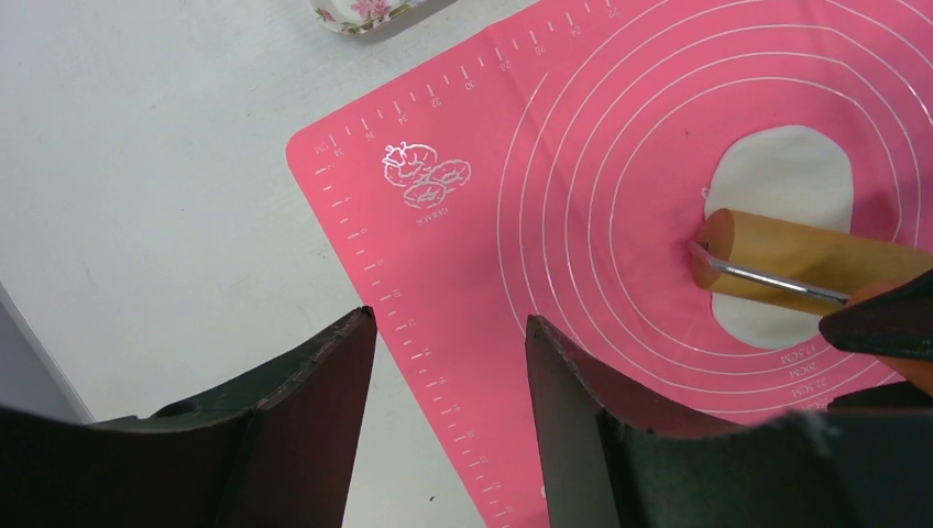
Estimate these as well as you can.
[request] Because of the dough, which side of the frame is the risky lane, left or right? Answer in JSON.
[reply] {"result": "right"}
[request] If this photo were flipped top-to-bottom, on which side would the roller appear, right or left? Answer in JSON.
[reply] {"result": "right"}
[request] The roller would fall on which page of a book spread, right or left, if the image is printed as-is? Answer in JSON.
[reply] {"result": "right"}
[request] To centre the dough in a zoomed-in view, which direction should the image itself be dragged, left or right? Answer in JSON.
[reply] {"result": "left"}
